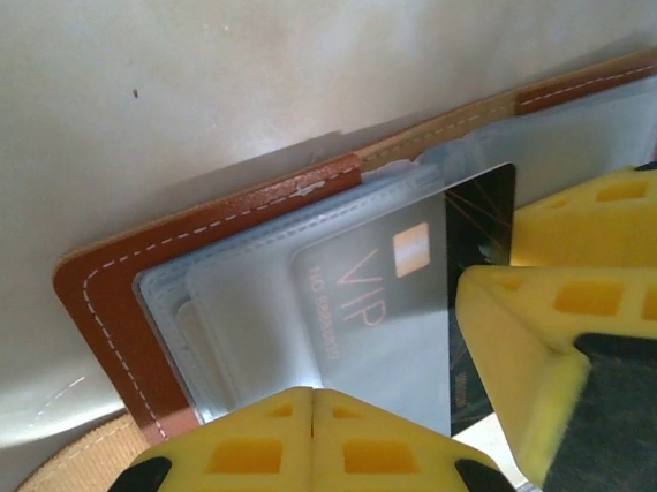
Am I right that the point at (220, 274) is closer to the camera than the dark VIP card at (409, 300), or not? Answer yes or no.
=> Yes.
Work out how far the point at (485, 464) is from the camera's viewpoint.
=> 6.3 centimeters.
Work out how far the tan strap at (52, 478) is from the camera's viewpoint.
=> 9.0 centimeters.
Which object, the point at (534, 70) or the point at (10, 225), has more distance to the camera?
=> The point at (534, 70).
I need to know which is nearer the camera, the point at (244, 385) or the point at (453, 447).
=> The point at (453, 447).
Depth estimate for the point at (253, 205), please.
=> 8.0 centimeters.
